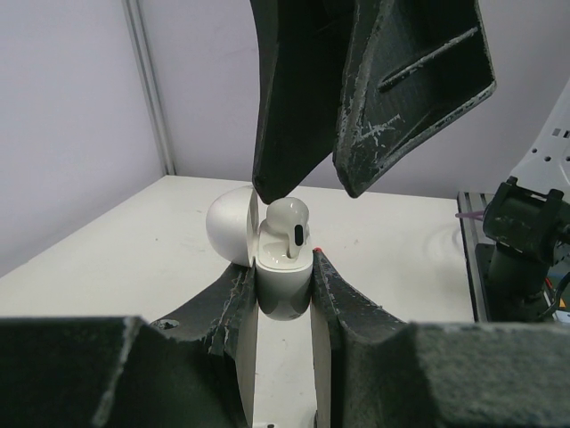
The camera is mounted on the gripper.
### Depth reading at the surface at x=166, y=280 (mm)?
529mm

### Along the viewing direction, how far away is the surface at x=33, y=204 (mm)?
621mm

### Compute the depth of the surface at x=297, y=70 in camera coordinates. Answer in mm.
147mm

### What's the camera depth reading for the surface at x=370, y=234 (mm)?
605mm

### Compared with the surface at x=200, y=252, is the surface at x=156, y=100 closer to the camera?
Nope

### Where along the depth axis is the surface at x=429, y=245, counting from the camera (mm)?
565mm

